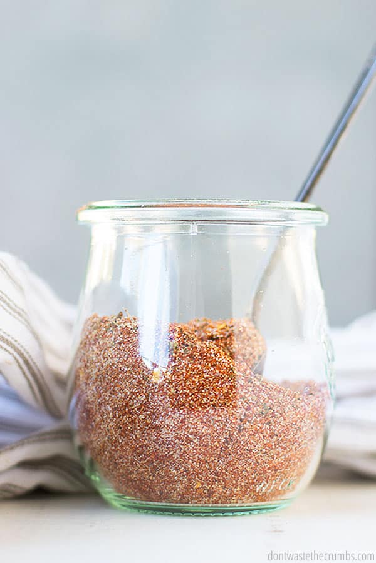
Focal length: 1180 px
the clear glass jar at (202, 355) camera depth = 30.5 cm.
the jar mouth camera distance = 30.9 cm.
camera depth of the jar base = 31.1 cm.
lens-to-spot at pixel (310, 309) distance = 32.8 cm.
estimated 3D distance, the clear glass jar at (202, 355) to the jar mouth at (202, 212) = 3.7 cm.
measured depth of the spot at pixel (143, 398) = 30.7 cm.
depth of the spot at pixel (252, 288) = 31.8 cm.
